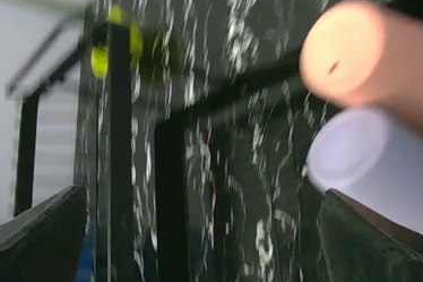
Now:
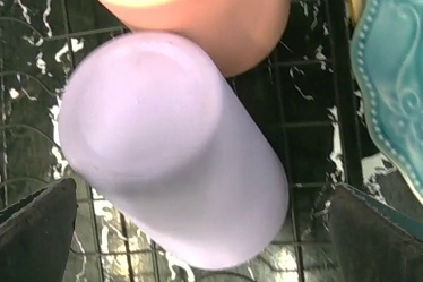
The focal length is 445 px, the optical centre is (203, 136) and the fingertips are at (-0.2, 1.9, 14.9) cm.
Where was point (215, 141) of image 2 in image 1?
[387, 157]
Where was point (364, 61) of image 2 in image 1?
out of view
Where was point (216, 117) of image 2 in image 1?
[385, 143]
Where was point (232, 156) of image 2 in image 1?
[405, 170]
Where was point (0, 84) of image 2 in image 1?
[296, 167]
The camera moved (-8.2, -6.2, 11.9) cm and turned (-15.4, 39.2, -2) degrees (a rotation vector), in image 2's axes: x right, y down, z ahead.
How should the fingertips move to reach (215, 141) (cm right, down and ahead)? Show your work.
Match in image 1: (387, 157)
Lens distortion: small
Without the rotation = (387, 157) rotated by (15.4, -39.2, 2) degrees = (69, 33)
Parallax in x = 69 - 215 = -146 px
Pixels from centre = 69 - 203 = -134 px
Depth = (focal length * move right - pixels from centre * move ahead) / parallax = (445 * (-8.2) - (-134) * 11.9) / (-146) = (-3649 - (-1594.6)) / (-146) = -2054.4 / (-146) = 14.1 cm
Right of the camera = (x - centre x) * depth / focal length = (215 - 203) * 14.1 / 445 = 0.4 cm
Down from the camera = (y - centre y) * depth / focal length = (141 - 136) * 14.1 / 445 = 0.2 cm
From the fingertips = (right, down, depth) - fingertips = (0.4, 0.2, 14.1) - (-0.2, 1.9, 14.9) = (0.6, -1.7, -0.8) cm
Would closing now pinch that exact spot? maybe
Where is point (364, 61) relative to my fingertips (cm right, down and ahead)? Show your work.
Match in image 1: out of view, so can't triangulate
Depth ≈ 22.5 cm
Right of the camera = (x - centre x) * depth / focal length = (364 - 203) * 22.5 / 445 = 8.1 cm
Down from the camera = (y - centre y) * depth / focal length = (61 - 136) * 22.5 / 445 = -3.8 cm
From the fingertips = (right, down, depth) - fingertips = (8.1, -3.8, 22.5) - (-0.2, 1.9, 14.9) = (8.3, -5.7, 7.6) cm
Would closing now pinch that exact spot? no
